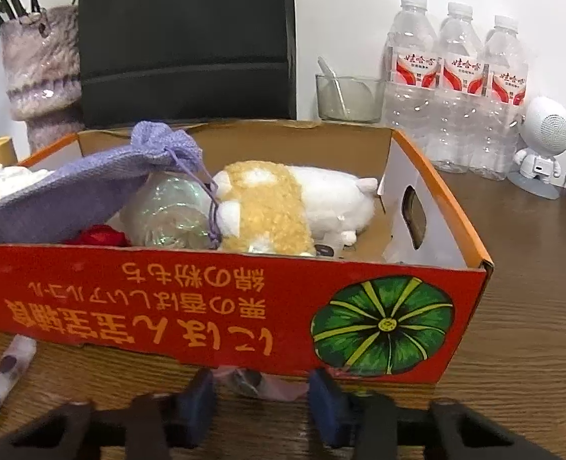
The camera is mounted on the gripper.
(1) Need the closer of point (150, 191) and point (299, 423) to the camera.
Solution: point (299, 423)
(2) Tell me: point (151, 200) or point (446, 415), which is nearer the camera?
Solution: point (446, 415)
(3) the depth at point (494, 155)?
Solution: 444 mm
